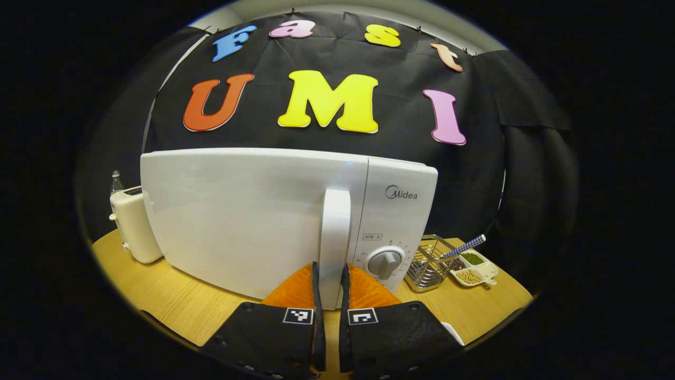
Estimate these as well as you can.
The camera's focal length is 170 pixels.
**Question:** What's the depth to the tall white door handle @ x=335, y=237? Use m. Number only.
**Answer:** 0.125

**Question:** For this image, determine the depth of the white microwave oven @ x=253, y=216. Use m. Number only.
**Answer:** 0.156

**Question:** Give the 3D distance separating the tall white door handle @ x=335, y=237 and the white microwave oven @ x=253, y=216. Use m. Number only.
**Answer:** 0.089

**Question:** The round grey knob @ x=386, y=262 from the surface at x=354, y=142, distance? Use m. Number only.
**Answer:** 0.523

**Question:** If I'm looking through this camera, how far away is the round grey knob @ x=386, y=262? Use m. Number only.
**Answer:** 0.159

